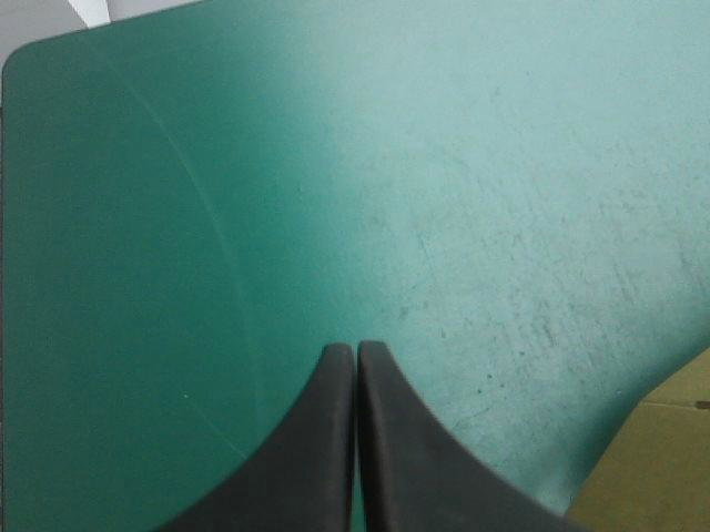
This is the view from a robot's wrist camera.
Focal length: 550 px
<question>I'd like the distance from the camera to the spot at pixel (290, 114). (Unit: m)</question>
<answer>approximately 0.485 m</answer>
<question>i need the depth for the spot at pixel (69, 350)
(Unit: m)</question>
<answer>approximately 0.430 m</answer>
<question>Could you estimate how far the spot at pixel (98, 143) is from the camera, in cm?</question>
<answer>approximately 49.1 cm</answer>
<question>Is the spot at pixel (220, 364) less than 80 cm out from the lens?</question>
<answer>yes</answer>
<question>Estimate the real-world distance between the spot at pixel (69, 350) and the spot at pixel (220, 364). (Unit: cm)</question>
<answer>approximately 12.0 cm</answer>
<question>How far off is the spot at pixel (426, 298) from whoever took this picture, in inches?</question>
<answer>approximately 16.6 in</answer>
